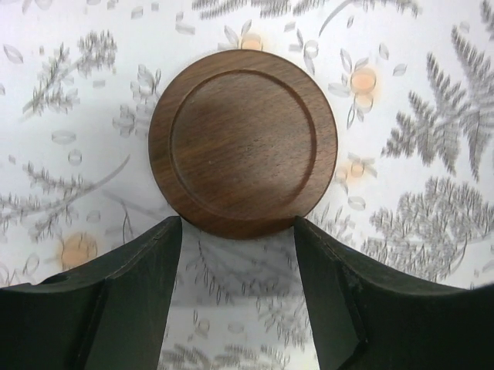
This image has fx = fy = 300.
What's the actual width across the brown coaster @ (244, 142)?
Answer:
My estimate is 88 mm.
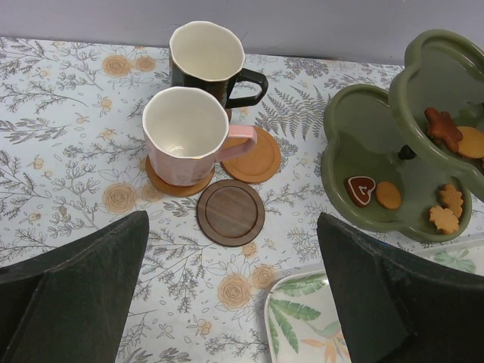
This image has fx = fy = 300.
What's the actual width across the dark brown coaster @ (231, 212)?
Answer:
My estimate is 87 mm.
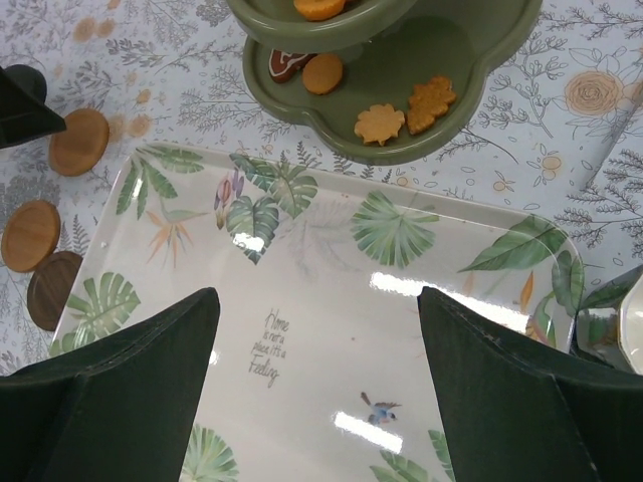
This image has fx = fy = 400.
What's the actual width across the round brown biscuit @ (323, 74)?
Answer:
My estimate is 43 mm.
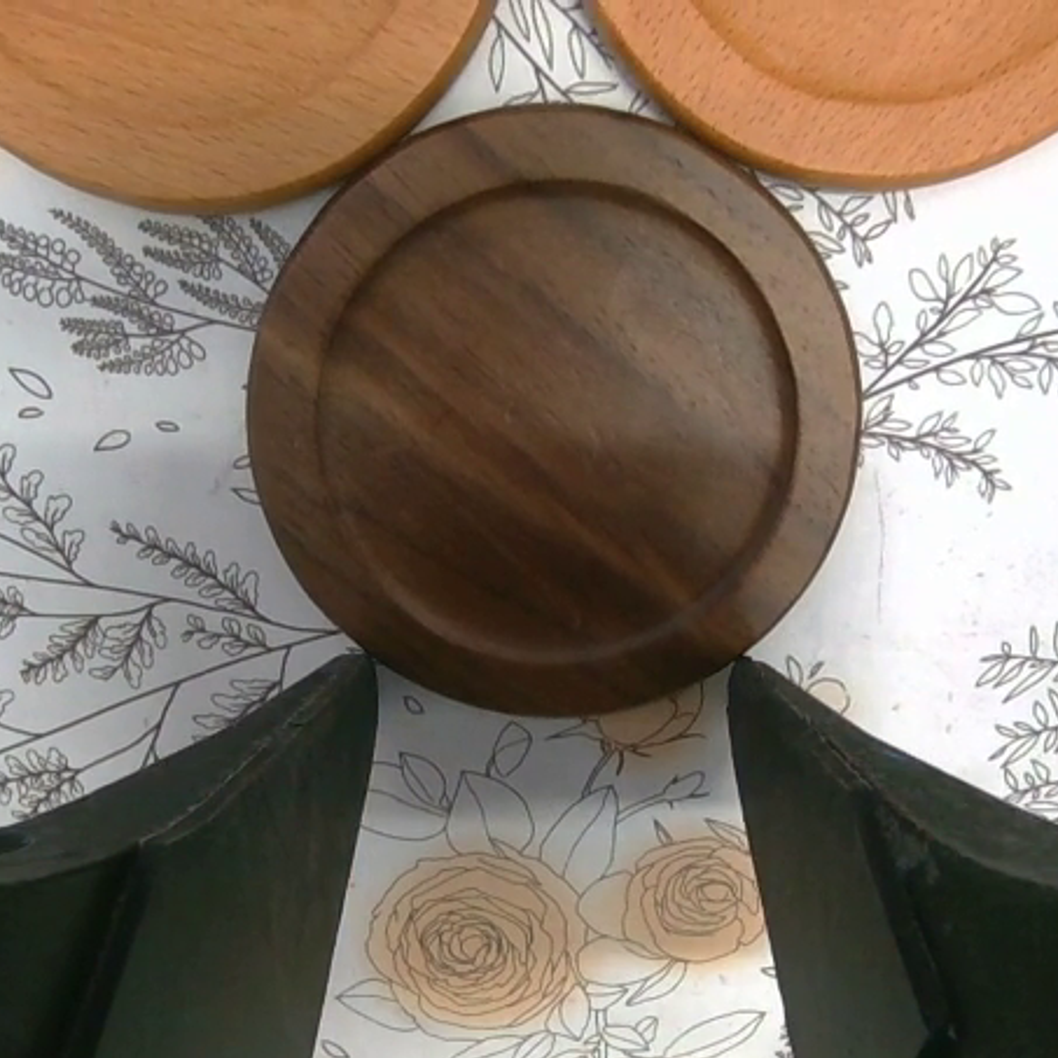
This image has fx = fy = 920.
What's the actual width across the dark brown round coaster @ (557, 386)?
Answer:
My estimate is 87 mm.
